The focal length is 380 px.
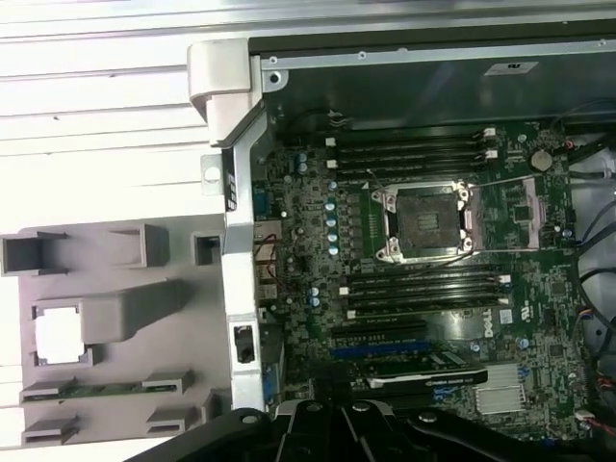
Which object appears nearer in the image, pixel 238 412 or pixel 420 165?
pixel 238 412

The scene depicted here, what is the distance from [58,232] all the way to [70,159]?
74 mm

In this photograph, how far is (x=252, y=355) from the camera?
0.205 metres

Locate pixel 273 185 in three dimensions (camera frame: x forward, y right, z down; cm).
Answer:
(36.1, -3.2, -4.8)

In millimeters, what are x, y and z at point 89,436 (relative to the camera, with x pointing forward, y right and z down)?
(359, -208, 191)

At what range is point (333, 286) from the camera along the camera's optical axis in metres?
0.356

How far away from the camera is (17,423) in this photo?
364 millimetres

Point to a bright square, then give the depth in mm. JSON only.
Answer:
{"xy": [61, 337], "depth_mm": 347}

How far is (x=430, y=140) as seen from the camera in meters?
0.363

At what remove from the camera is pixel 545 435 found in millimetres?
358

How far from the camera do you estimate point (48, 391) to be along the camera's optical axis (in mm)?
337

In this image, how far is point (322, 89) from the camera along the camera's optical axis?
0.254 meters

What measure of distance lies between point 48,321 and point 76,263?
0.058 m

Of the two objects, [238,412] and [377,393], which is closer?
[238,412]

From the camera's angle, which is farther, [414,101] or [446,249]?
[446,249]

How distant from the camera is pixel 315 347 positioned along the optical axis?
355 millimetres

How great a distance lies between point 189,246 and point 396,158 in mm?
216

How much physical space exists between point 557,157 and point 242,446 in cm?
39.8
